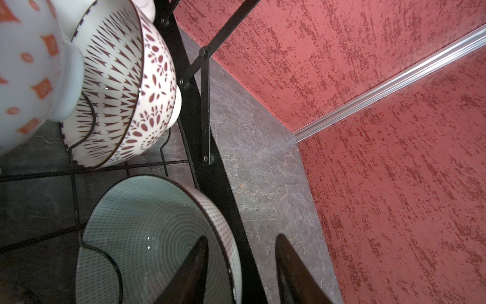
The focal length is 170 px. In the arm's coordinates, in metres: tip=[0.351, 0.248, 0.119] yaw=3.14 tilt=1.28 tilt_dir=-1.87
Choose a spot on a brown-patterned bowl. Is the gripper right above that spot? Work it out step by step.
Brown-patterned bowl: pixel (129, 86)
Spot straight below the gripper: (238, 245)
Gap right in the picture ≈ -0.083 m
Gap up in the picture ≈ 0.128 m
Picture right, in the arm's axes = (cos(yaw), sin(yaw)) = (cos(3.14), sin(3.14)) = (-1.000, 0.002)
Picture up, in the arm's axes = (-sin(yaw), cos(yaw)) = (-0.002, -1.000)
Move = gap right × picture right + gap up × picture up = -0.083 × (-1.000, 0.002) + 0.128 × (-0.002, -1.000) = (0.083, -0.128) m
Goal = tip + move = (0.351, 0.248) + (0.083, -0.128) = (0.434, 0.120) m
Length of the move = √(0.083² + (-0.128)²) = 0.153 m
Lined up (within 0.02 m)? 0.153 ≥ 0.02, so no
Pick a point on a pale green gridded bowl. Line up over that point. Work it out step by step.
Pale green gridded bowl: pixel (140, 205)
Spot straight below the gripper: (238, 245)
Gap right in the picture ≈ -0.041 m
Gap up in the picture ≈ 0.026 m
Picture right, in the arm's axes = (cos(yaw), sin(yaw)) = (cos(3.14), sin(3.14)) = (-1.000, 0.002)
Picture up, in the arm's axes = (-sin(yaw), cos(yaw)) = (-0.002, -1.000)
Move = gap right × picture right + gap up × picture up = -0.041 × (-1.000, 0.002) + 0.026 × (-0.002, -1.000) = (0.041, -0.026) m
Goal = tip + move = (0.351, 0.248) + (0.041, -0.026) = (0.392, 0.222) m
Length of the move = √(0.041² + (-0.026)²) = 0.049 m
Lined up already (within 0.02 m)? 0.049 ≥ 0.02, so no
